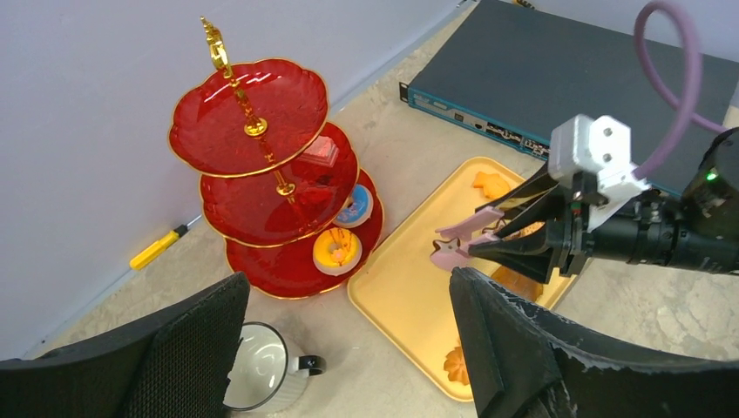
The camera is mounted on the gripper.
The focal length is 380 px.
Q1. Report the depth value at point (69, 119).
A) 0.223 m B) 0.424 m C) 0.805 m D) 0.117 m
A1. B) 0.424 m

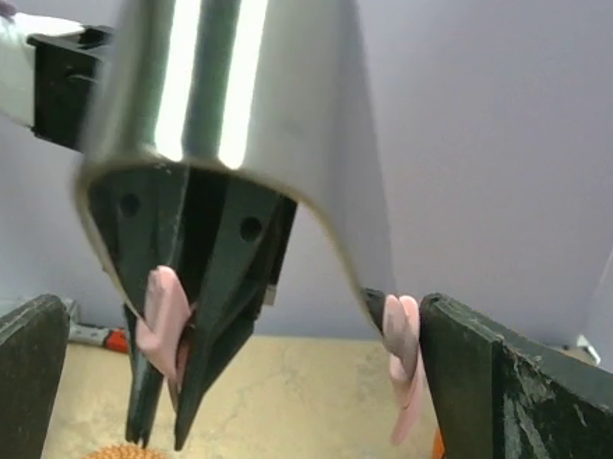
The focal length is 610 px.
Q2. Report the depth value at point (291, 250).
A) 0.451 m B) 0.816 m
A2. B) 0.816 m

